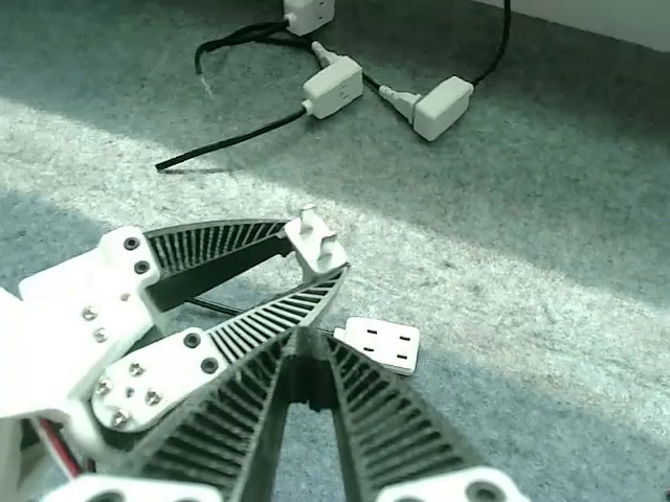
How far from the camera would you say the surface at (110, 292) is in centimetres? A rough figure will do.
around 16 cm
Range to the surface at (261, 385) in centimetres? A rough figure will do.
around 9 cm
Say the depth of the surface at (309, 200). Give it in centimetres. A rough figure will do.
around 36 cm
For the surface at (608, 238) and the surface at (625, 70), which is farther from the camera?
the surface at (625, 70)
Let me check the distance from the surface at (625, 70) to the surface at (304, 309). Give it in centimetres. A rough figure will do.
around 40 cm
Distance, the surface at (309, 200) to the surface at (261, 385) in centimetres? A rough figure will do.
around 28 cm
